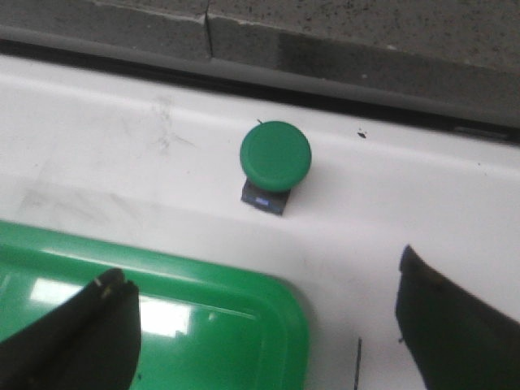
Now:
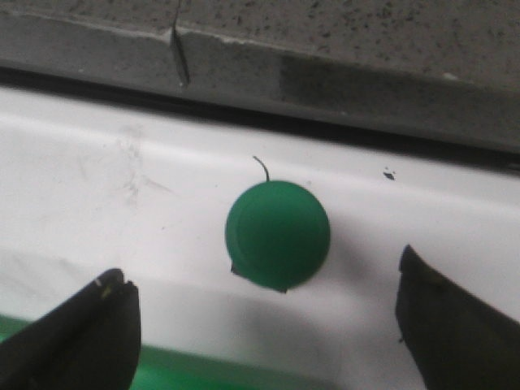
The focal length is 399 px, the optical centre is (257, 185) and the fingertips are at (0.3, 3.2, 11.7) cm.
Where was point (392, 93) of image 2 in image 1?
[354, 61]
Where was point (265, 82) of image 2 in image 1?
[267, 54]
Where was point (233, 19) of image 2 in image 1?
[246, 8]
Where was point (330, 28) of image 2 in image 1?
[311, 15]
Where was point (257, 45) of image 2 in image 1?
[262, 26]
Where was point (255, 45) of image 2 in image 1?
[261, 25]
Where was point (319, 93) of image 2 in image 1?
[305, 62]
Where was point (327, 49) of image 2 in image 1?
[309, 29]
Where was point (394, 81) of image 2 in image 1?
[355, 51]
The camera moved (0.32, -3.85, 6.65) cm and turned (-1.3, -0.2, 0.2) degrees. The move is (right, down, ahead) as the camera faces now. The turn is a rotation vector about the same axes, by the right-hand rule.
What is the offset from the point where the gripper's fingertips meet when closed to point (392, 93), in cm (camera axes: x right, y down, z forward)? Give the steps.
Same point in image 1: (354, 61)
Lens distortion: small
Corrected for the turn = (354, 61) rotated by (1.3, 0.2, -0.2) degrees = (356, 51)
Disparity in y = 51 - 93 = -42 px
Pixels from centre = 51 - 185 = -134 px
Depth = (focal length * move down - pixels from centre * move ahead) / disparity = (399 * (-3.85) - (-134) * 6.65) / (-42) = (-1536.15 - (-891.1)) / (-42) = -645.05 / (-42) = 15.4 cm
Right of the camera = (x - centre x) * depth / focal length = (392 - 257) * 15.4 / 399 = 5.2 cm
Down from the camera = (y - centre y) * depth / focal length = (93 - 185) * 15.4 / 399 = -3.6 cm
From the fingertips = (right, down, depth) - fingertips = (5.2, -3.6, 15.4) - (0.3, 3.2, 11.7) = (4.9, -6.8, 3.7) cm
Would closing now pinch that exact spot? no
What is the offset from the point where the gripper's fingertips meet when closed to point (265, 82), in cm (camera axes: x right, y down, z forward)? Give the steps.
Same point in image 1: (267, 54)
Lens distortion: small
Corrected for the turn = (267, 54) rotated by (1.3, 0.2, -0.2) degrees = (268, 44)
Disparity in y = 44 - 82 = -38 px
Pixels from centre = 44 - 185 = -141 px
Depth = (focal length * move down - pixels from centre * move ahead) / disparity = (399 * (-3.85) - (-141) * 6.65) / (-38) = (-1536.15 - (-937.65)) / (-38) = -598.5 / (-38) = 15.8 cm
Right of the camera = (x - centre x) * depth / focal length = (265 - 257) * 15.8 / 399 = 0.3 cm
Down from the camera = (y - centre y) * depth / focal length = (82 - 185) * 15.8 / 399 = -4.1 cm
From the fingertips = (right, down, depth) - fingertips = (0.3, -4.1, 15.8) - (0.3, 3.2, 11.7) = (0.0, -7.3, 4.1) cm
Would closing now pinch that exact spot? no
